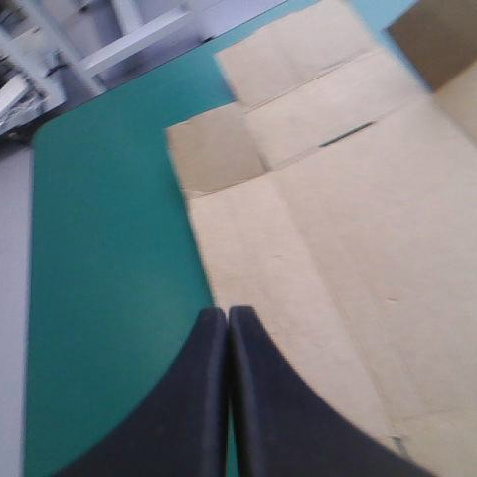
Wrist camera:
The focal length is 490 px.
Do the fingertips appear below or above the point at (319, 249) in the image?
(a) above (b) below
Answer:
(b) below
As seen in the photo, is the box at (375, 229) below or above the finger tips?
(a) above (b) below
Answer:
(a) above
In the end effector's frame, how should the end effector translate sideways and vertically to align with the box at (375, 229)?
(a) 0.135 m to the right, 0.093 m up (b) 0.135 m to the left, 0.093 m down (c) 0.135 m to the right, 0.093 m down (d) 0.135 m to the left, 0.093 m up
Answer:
(c) 0.135 m to the right, 0.093 m down
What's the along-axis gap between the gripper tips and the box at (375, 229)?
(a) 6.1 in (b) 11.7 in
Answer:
(b) 11.7 in
